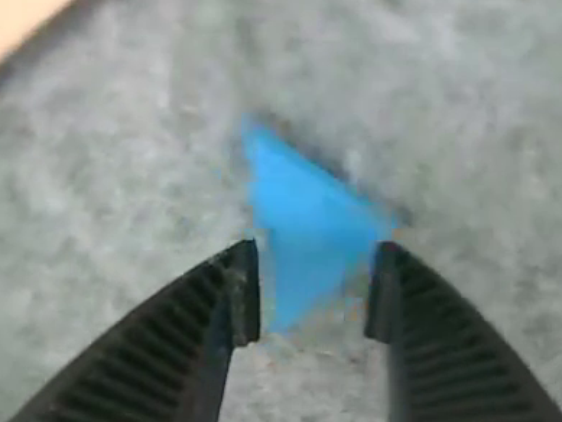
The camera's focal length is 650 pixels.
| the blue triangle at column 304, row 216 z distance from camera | 124 mm |
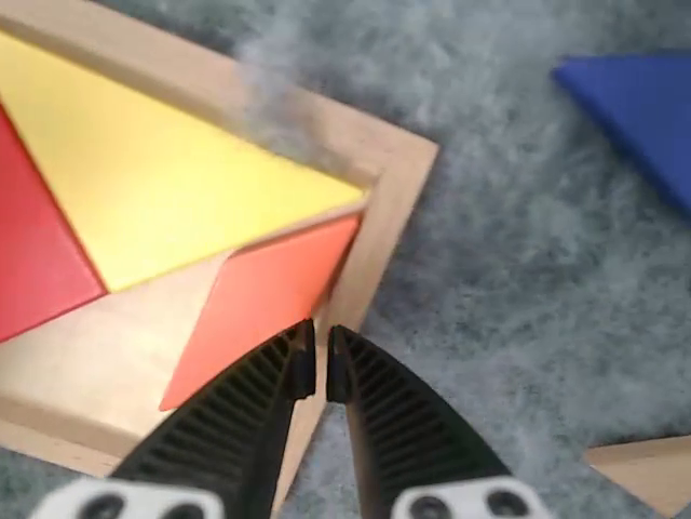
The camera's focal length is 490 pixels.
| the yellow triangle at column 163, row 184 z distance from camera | 113 mm |
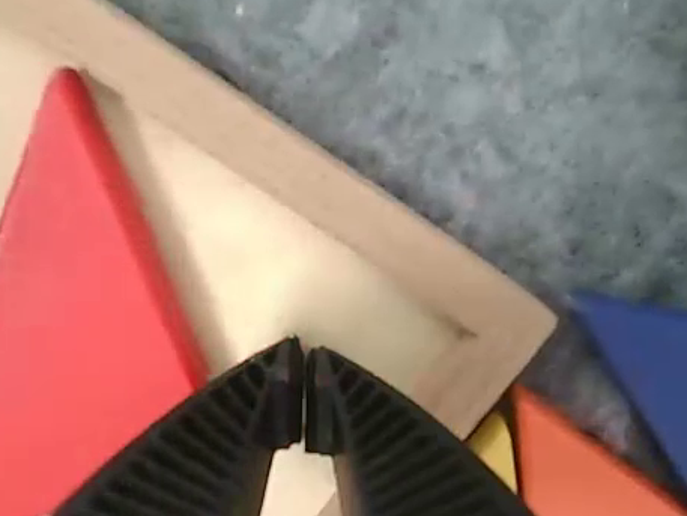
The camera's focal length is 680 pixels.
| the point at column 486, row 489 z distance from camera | 89 mm |
